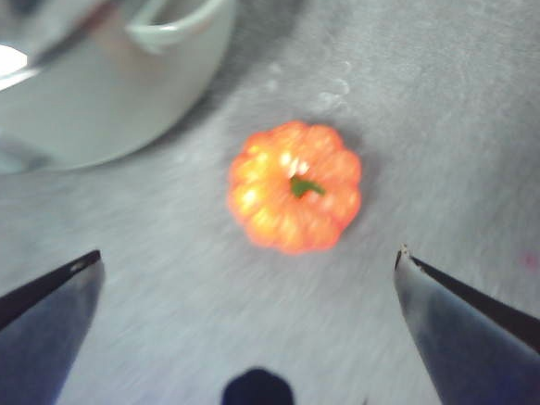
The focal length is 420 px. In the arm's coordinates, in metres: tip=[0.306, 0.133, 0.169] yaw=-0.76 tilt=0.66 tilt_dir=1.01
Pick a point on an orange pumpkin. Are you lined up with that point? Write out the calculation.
Orange pumpkin: pixel (294, 196)
Going straight down, the gripper lands at: (283, 281)
Gap right in the picture ~ 0.010 m
Gap up in the picture ~ 0.046 m
Picture right, in the arm's axes = (cos(yaw), sin(yaw)) = (cos(-0.76), sin(-0.76)) = (0.725, -0.689)
Picture up, in the arm's axes = (-sin(yaw), cos(yaw)) = (0.689, 0.725)
Move = gap right * picture right + gap up * picture up = 0.010 * (0.725, -0.689) + 0.046 * (0.689, 0.725) = (0.039, 0.026) m
Goal = tip + move = (0.306, 0.133) + (0.039, 0.026) = (0.345, 0.159) m
Length of the move = sqrt(0.039**2 + 0.026**2) = 0.047 m
Lined up (within 0.02 m)? 0.047 >= 0.02, so no
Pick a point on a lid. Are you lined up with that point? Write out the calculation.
Lid: pixel (14, 8)
Going straight down, the gripper lands at: (283, 281)
Gap right in the picture ~ -0.212 m
Gap up in the picture ~ 0.211 m
Picture right, in the arm's axes = (cos(yaw), sin(yaw)) = (cos(-0.76), sin(-0.76)) = (0.725, -0.689)
Picture up, in the arm's axes = (-sin(yaw), cos(yaw)) = (0.689, 0.725)
Move = gap right * picture right + gap up * picture up = -0.212 * (0.725, -0.689) + 0.211 * (0.689, 0.725) = (-0.008, 0.299) m
Goal = tip + move = (0.306, 0.133) + (-0.008, 0.299) = (0.298, 0.432) m
Length of the move = sqrt((-0.008)**2 + 0.299**2) = 0.299 m
Lined up (within 0.02 m)? 0.299 >= 0.02, so no
